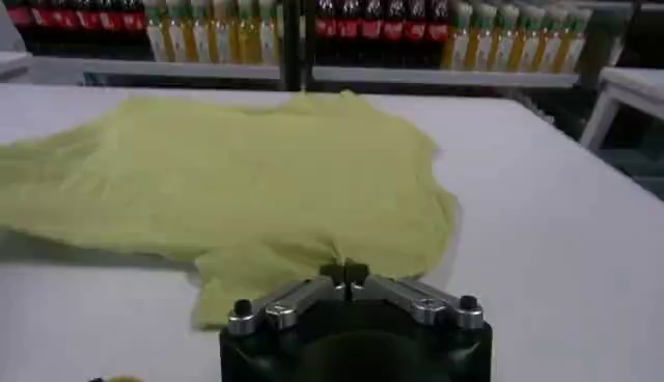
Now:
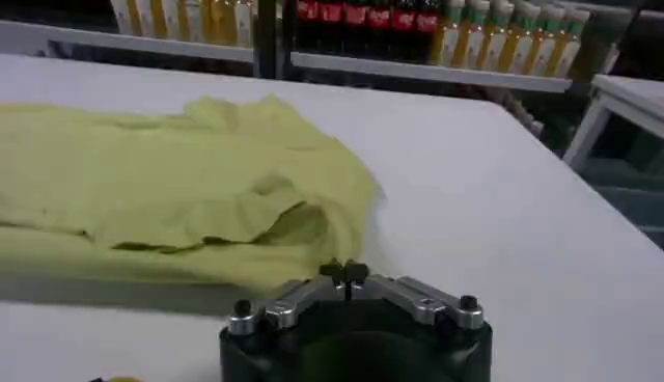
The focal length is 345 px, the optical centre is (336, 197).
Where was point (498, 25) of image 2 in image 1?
[505, 29]
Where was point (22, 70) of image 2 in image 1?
[98, 99]
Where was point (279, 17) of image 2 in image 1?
[302, 36]
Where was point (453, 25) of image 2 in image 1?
[463, 32]
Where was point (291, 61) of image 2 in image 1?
[312, 75]
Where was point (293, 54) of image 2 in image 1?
[314, 69]
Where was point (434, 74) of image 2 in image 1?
[446, 78]
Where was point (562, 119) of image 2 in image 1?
[572, 113]
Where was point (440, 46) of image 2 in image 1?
[451, 52]
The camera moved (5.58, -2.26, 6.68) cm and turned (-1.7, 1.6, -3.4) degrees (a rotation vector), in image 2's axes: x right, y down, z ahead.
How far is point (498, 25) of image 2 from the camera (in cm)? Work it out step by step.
In image 1: (505, 29)
Lens distortion: small
Without the rotation = (505, 29) rotated by (1.7, -1.6, 3.4) degrees = (505, 29)
Parallax in x = 505 − 498 = 7 px, too small to triangulate
Depth ≈ 100.4 cm
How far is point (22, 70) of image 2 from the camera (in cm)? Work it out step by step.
In image 1: (98, 99)
Lens distortion: small
Without the rotation = (98, 99) rotated by (1.7, -1.6, 3.4) degrees = (88, 71)
Parallax in x = 88 − 22 = 66 px
Pixels from centre = 88 − 336 = -248 px
Depth = (focal length × move right − pixels from centre × move ahead) ÷ parallax = (345 × 5.58 − (-248) × 6.68) ÷ 66 = (1925.1 − (-1656.64)) ÷ 66 = 3581.74 ÷ 66 = 54.3 cm
